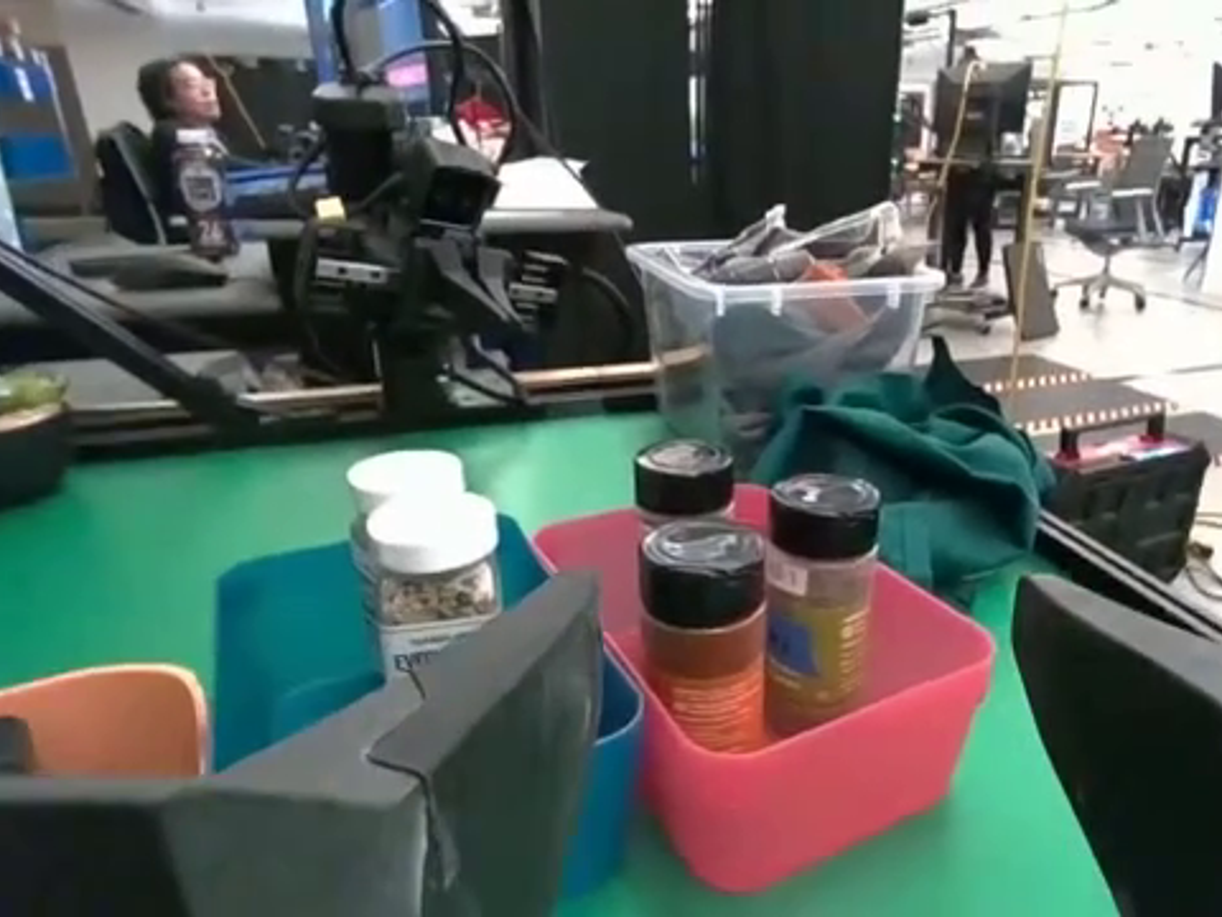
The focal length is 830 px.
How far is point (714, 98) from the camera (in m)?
2.55
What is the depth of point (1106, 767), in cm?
8.4
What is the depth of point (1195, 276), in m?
5.04
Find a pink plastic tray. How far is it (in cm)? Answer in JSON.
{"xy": [762, 811], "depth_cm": 26.7}
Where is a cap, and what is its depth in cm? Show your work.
Location: (701, 551)
Edge pixels: (640, 574), (762, 574)
Span in the image = 762 - 640 = 122 px
True span ≈ 4.2 cm
Depth = focal length * true span / span in the image = 830 * 4.2 / 122 = 28.6 cm
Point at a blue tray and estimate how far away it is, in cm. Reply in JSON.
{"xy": [286, 678], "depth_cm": 37.2}
